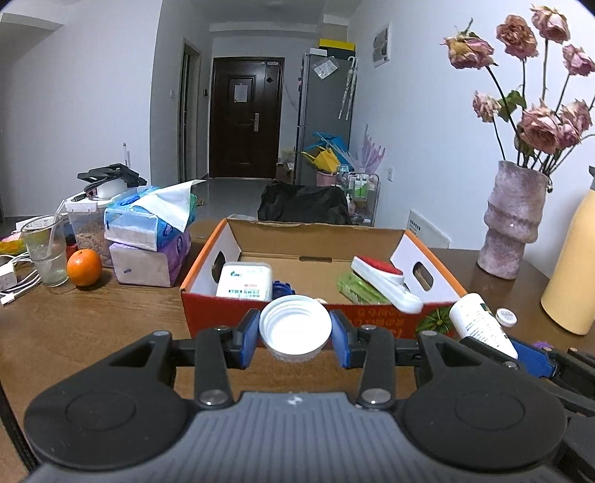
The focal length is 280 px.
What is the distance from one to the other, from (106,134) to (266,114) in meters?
2.718

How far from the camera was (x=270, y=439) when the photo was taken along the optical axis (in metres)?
0.046

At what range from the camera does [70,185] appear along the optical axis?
2.207 m

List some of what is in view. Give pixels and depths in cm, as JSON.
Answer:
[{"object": "ribbed white plastic cap", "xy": [295, 327], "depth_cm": 13.7}]

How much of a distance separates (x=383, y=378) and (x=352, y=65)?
3126 millimetres

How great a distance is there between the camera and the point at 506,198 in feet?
1.404

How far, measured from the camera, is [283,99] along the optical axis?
13.359 ft

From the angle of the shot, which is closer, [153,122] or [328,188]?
[328,188]

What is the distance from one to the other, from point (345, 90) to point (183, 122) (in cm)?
211.9

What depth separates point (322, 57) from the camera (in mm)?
2392

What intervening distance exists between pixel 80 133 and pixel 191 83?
72.91 inches

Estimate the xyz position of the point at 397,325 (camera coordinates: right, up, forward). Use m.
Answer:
(0.111, -0.086, 0.284)

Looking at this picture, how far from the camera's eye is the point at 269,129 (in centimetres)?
427.2

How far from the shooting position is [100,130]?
2045mm

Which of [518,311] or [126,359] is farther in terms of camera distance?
[518,311]

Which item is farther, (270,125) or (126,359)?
(270,125)

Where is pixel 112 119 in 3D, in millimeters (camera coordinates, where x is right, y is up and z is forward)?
(-1769, 1234, 2028)

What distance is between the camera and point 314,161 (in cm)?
259.2
